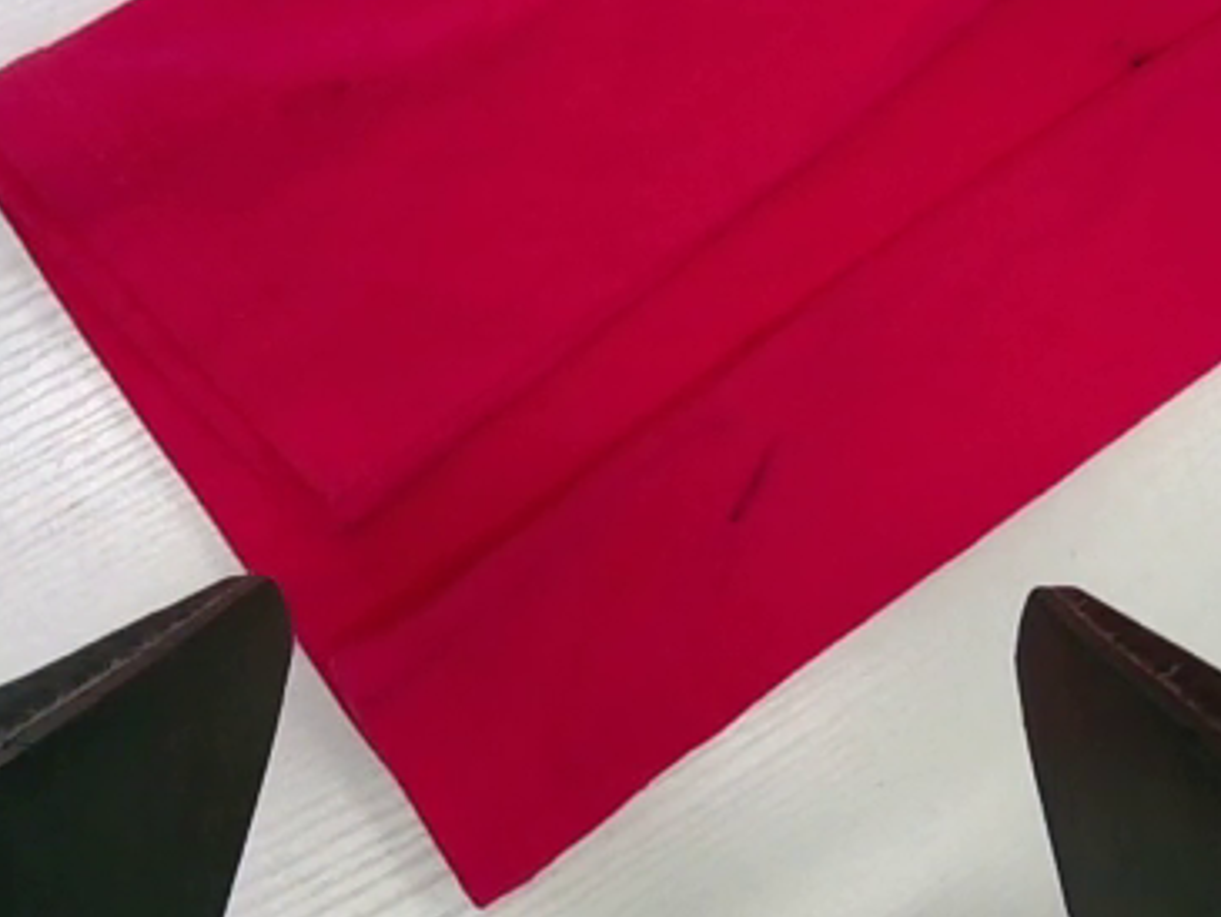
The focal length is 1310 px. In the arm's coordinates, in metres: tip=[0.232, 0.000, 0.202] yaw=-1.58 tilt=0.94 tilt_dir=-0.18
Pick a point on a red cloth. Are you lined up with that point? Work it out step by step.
Red cloth: at (620, 232)
Where the gripper would land, going straight down: (509, 553)
Offset right in the image: about 0.027 m
Offset up in the image: about 0.081 m
Image right, in the arm's axes = (cos(yaw), sin(yaw)) = (cos(-1.58), sin(-1.58)) = (-0.009, -1.000)
Image up, in the arm's axes = (-sin(yaw), cos(yaw)) = (1.000, -0.009)
Move = offset right * image right + offset up * image up = 0.027 * (-0.009, -1.000) + 0.081 * (1.000, -0.009) = (0.081, -0.028) m
Target = tip + move = (0.232, 0.000) + (0.081, -0.028) = (0.313, -0.028) m
Distance to move = sqrt(0.081^2 + (-0.028)^2) = 0.086 m
Lined up (within 0.02 m)? 0.086 >= 0.02, so no
